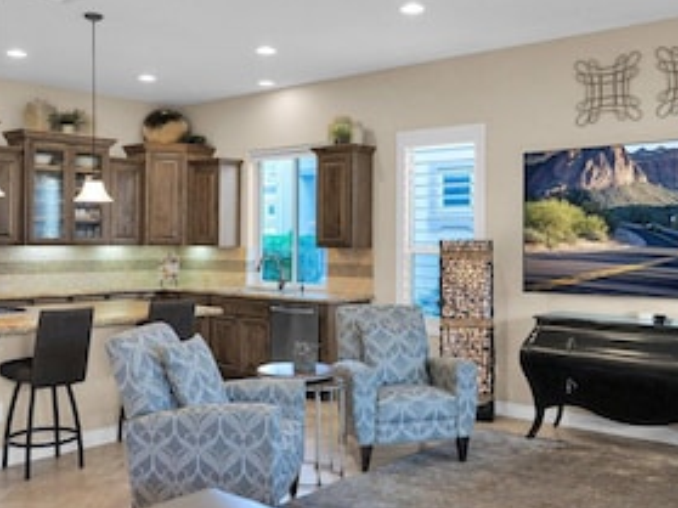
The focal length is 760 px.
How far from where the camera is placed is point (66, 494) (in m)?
4.30

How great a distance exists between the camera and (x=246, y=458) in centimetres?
360

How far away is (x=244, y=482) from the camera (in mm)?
3627

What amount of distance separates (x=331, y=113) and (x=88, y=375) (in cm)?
336

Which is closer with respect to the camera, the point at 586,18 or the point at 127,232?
the point at 586,18

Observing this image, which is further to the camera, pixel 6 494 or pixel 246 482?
pixel 6 494

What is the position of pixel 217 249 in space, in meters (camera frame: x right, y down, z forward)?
(-1.33, -0.06, 8.44)

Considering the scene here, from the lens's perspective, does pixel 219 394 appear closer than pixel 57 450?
Yes

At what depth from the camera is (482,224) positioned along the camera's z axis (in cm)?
620

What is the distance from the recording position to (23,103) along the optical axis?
24.6ft

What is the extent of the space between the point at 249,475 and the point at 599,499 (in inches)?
75.9

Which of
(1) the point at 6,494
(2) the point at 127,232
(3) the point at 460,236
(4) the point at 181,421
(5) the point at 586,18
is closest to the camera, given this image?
(4) the point at 181,421

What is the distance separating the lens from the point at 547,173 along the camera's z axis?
5.78 m

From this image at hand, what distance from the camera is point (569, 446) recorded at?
5182 millimetres

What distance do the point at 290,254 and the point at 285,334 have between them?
1.12 m

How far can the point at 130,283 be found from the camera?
8.47 m

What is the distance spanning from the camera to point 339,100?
7.18m

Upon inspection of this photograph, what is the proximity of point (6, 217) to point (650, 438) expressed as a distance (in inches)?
229

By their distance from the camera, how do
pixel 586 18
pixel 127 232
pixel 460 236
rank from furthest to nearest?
pixel 127 232 > pixel 460 236 > pixel 586 18

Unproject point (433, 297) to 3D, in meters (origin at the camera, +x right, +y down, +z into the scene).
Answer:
(0.82, 0.37, 6.56)

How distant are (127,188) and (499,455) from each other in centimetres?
491

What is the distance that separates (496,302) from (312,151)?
2380 mm

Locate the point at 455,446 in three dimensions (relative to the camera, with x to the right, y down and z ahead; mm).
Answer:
(777, 1269, 5076)
